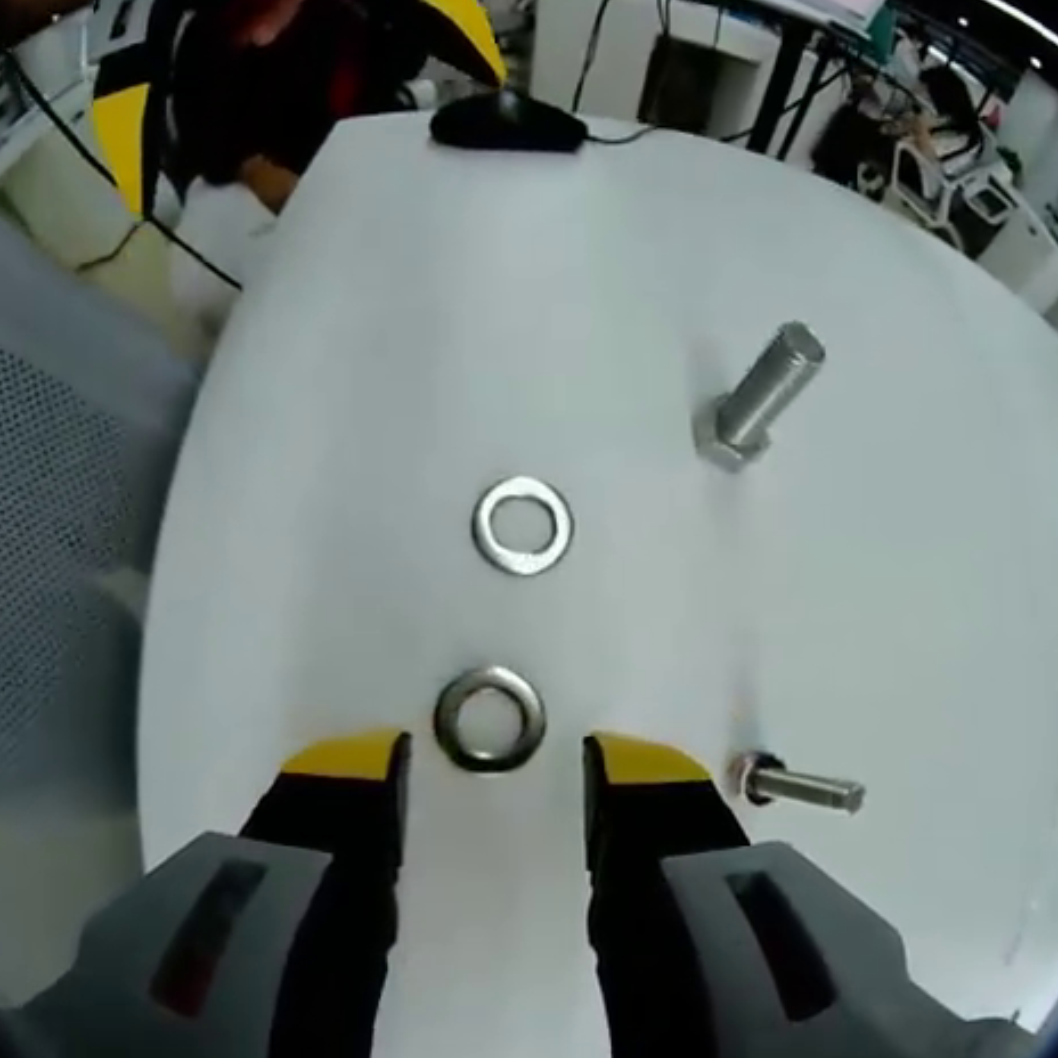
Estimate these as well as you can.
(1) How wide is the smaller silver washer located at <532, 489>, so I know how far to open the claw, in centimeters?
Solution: Looks like 3.5 centimeters.
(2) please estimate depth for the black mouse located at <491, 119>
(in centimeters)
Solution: Its depth is about 24.3 centimeters.
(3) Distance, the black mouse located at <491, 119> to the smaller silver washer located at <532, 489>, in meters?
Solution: About 0.274 meters, straight-line.
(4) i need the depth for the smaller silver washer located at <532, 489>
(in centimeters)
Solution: 17.3 centimeters or so.
